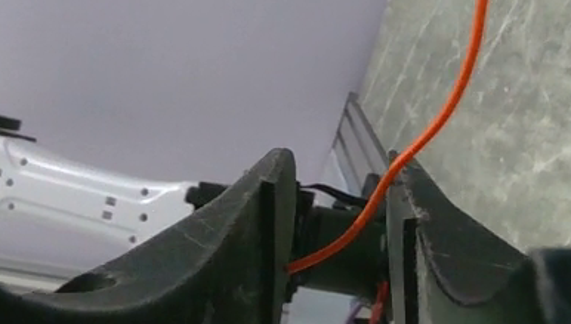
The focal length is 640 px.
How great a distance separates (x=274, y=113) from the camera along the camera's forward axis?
774 millimetres

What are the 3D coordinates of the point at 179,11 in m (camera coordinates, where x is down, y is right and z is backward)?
(-0.169, -0.117, -0.722)

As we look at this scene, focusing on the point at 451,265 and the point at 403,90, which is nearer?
the point at 451,265

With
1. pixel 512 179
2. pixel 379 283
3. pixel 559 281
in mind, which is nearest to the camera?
pixel 559 281

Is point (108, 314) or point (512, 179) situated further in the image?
point (512, 179)

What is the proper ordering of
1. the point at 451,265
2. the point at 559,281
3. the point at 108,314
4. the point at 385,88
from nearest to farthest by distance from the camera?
the point at 559,281
the point at 108,314
the point at 451,265
the point at 385,88

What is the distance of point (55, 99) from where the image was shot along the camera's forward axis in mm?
754

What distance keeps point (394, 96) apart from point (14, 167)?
0.33m

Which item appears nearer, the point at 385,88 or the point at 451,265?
the point at 451,265

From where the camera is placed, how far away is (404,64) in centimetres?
58.9

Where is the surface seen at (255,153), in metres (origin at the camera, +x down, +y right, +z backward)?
(-0.012, -0.035, -0.792)

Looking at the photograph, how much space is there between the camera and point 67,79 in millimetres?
746

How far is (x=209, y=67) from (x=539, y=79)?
0.47m

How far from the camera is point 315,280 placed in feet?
1.60

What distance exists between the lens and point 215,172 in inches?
31.38

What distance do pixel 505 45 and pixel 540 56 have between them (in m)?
0.05

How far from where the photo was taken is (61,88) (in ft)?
2.46

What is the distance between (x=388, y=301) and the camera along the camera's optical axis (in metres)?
0.47

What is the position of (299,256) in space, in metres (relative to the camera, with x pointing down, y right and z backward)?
(0.068, 0.012, -0.484)

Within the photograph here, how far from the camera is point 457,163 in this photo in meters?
0.42

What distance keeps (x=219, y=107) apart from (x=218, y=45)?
0.244 ft

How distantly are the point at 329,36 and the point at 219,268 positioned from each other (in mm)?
665

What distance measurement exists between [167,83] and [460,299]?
71.1 cm
